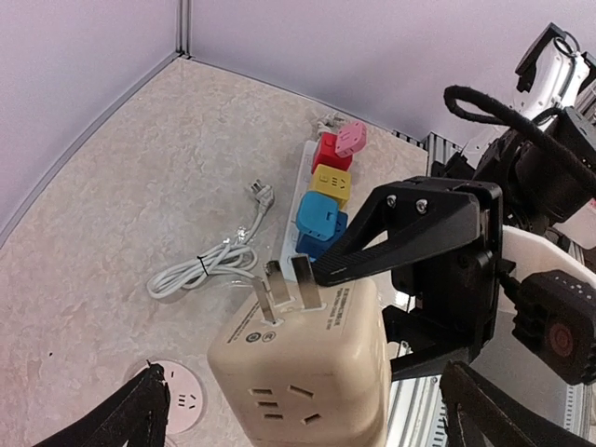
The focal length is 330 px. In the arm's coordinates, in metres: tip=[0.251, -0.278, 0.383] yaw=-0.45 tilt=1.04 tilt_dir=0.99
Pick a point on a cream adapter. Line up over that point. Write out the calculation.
Cream adapter: pixel (307, 373)
Spot straight below the gripper: (303, 386)
Offset right in the picture ≈ -0.001 m
Offset up in the picture ≈ 0.003 m
Picture right, in the arm's axes = (cos(yaw), sin(yaw)) = (cos(-0.45), sin(-0.45)) = (0.900, -0.435)
Picture up, in the arm's axes = (-sin(yaw), cos(yaw)) = (0.435, 0.900)
Move = offset right × picture right + offset up × picture up = -0.001 × (0.900, -0.435) + 0.003 × (0.435, 0.900) = (0.000, 0.003) m
Goal = tip + move = (0.251, -0.278) + (0.000, 0.003) = (0.251, -0.275) m
Length of the move = √(0.000² + 0.003²) = 0.003 m
Lined up already (within 0.02 m)? 0.003 < 0.02, so yes
